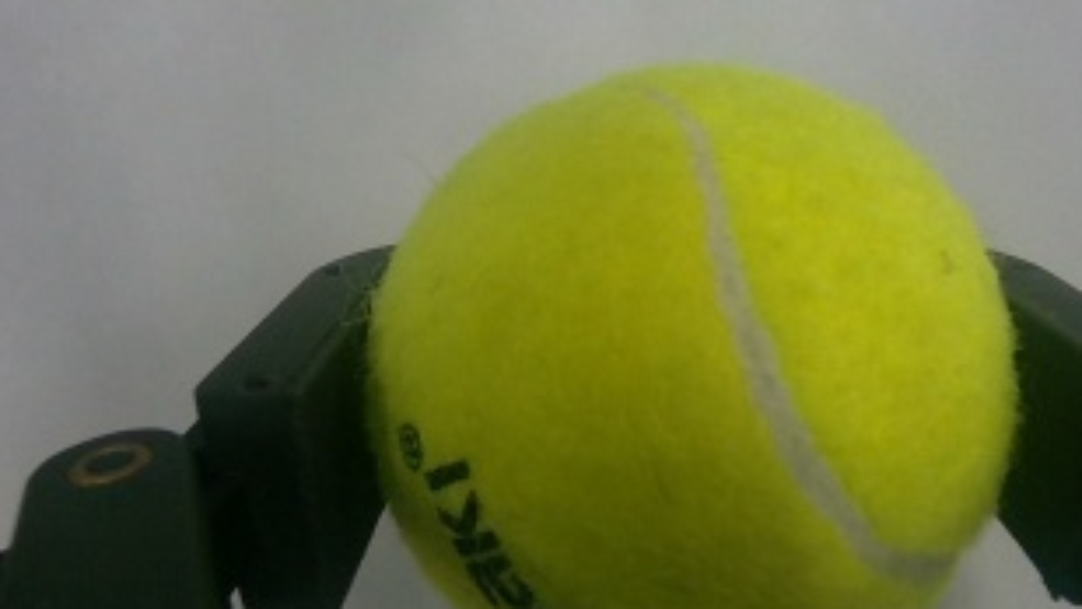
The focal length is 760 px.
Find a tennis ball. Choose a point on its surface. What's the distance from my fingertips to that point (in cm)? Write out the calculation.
Where the fingertips would meet: at (675, 355), depth ≈ 11.2 cm
Tennis ball: at (695, 400), depth ≈ 6.0 cm
Ahead = object depth - fingertip depth = 6.0 - 11.2 = -5.2 cm
Right of the fingertips ≈ -0.3 cm
Down from the fingertips ≈ 0.0 cm
Straight-line distance = sqrt(ahead^2 + right^2 + down^2) = sqrt((-5.2)^2 + (-0.3)^2 + 0.0^2) = 5.2 cm
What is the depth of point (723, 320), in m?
0.06
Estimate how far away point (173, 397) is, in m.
0.12
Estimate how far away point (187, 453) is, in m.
0.07
